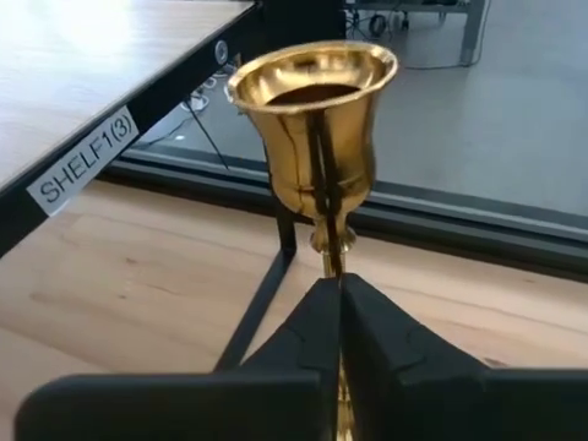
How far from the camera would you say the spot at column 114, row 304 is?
24.2 cm.
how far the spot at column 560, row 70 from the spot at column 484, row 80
42.3 cm.
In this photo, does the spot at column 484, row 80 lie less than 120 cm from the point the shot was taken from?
No.
